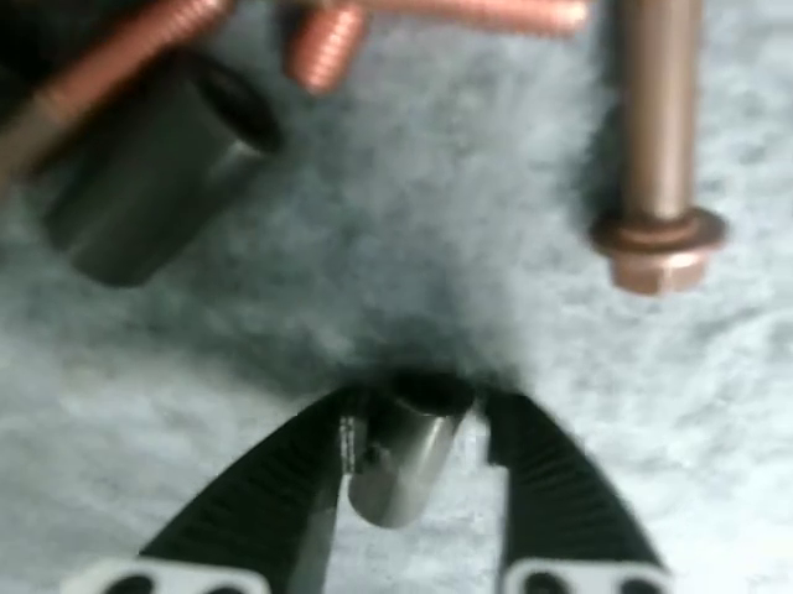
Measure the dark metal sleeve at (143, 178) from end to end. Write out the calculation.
True span ≈ 3.5 cm
Opposite edges: (66, 251), (245, 84)
Span in pixels = √((245 - 66)² + (251 - 84)²) = 245 px
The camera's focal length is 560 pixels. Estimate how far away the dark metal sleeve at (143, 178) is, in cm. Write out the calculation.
Depth = focal length × true span / span in pixels = 560 × 3.5 / 245 = 8.0 cm
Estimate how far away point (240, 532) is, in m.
0.08
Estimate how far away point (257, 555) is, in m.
0.08
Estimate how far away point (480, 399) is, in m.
0.11
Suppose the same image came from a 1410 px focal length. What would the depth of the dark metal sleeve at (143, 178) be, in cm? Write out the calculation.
Depth = focal length × true span / span in pixels = 1410 × 3.5 / 245 = 20.1 cm
